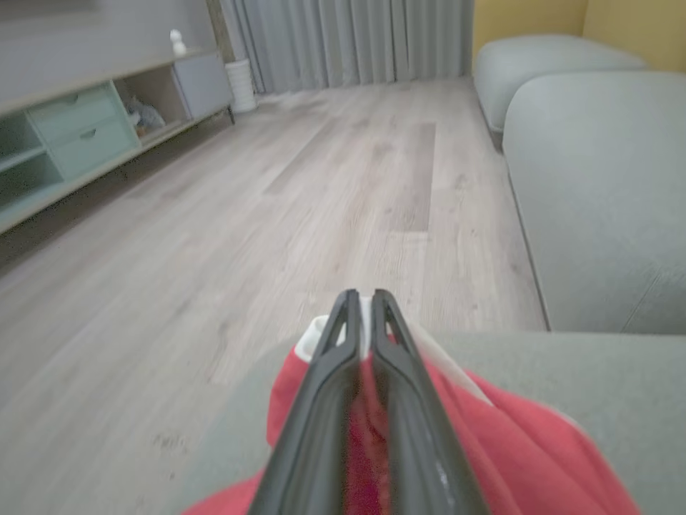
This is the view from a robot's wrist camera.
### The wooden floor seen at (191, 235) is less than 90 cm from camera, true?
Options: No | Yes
No

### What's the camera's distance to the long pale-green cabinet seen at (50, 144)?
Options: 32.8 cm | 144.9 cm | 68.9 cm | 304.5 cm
144.9 cm

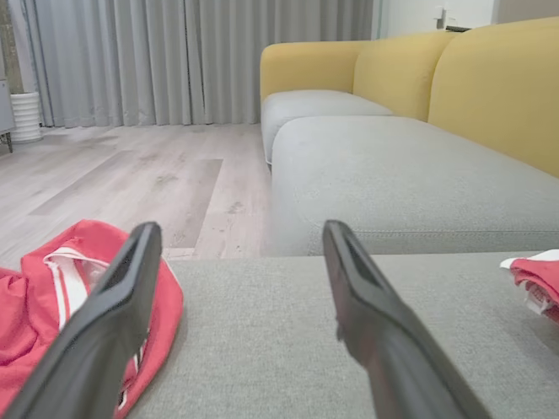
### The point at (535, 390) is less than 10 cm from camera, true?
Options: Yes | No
No

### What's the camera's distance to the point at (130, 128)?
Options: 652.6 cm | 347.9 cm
347.9 cm

